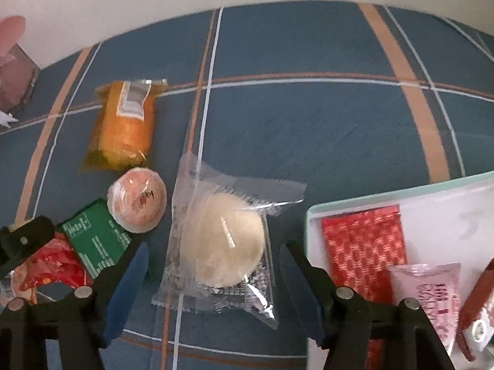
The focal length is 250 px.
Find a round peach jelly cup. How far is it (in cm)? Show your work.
Pixel: (138, 204)
Endpoints: (115, 220), (163, 181)
Size in pixels = sqrt((163 - 115)^2 + (220 - 181)^2) = 62 px
Physical size ≈ 4.8 cm
Distance = focal length * physical size / size in pixels = 250 * 4.8 / 62 = 19.4 cm
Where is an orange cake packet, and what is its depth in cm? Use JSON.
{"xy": [126, 123], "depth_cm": 19.3}
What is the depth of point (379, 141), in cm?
17.1
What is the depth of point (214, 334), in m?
0.152
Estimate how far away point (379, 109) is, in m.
0.181
